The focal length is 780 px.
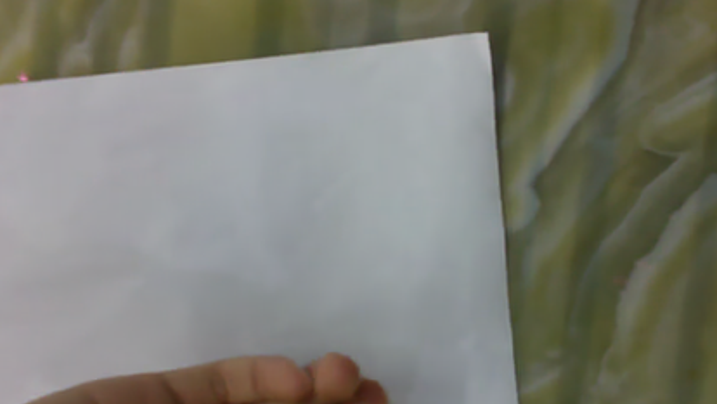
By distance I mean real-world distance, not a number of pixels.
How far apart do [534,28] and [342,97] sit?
7.0 centimetres

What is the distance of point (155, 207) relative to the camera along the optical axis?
0.281 meters

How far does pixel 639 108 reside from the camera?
270 mm

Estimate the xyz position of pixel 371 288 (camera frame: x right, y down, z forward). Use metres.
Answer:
(0.005, 0.031, 0.278)

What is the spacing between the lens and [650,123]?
27.0cm

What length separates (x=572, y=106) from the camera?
0.271m

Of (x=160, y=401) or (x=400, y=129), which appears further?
(x=400, y=129)

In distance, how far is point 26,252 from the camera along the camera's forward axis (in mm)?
285

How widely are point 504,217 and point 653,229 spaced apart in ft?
0.168

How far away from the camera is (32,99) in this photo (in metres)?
0.281

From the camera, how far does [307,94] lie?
27.5 cm

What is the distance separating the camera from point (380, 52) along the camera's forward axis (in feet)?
0.894

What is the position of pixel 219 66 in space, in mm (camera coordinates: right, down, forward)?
(-49, -48, 276)

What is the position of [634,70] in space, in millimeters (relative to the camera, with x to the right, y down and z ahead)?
(94, -45, 269)

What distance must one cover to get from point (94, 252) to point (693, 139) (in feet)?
0.704

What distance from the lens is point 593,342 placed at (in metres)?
0.276

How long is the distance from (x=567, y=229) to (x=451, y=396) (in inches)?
2.84

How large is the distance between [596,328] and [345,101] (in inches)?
4.69

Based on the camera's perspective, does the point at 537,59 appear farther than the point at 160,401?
Yes

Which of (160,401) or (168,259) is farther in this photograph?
(168,259)
